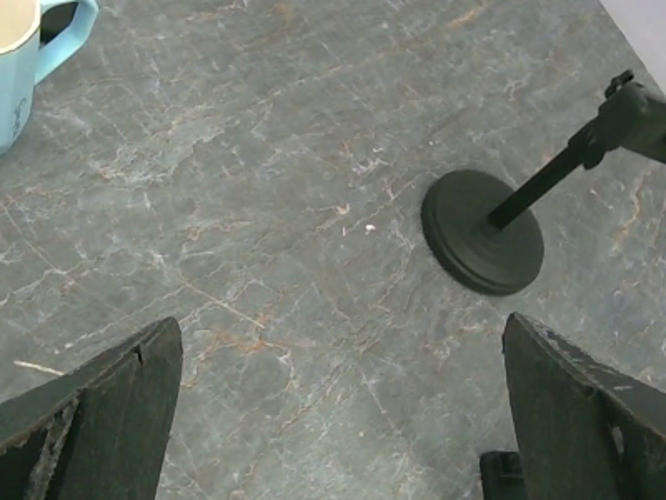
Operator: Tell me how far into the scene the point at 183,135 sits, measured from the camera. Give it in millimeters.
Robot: 463 millimeters
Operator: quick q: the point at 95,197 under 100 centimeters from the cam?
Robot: yep
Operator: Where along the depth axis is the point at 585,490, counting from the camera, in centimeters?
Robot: 10 centimeters
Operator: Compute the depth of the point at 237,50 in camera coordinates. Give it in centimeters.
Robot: 52 centimeters
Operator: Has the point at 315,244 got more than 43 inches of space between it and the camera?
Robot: nope
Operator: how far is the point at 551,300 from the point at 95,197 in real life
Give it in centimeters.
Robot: 36 centimeters
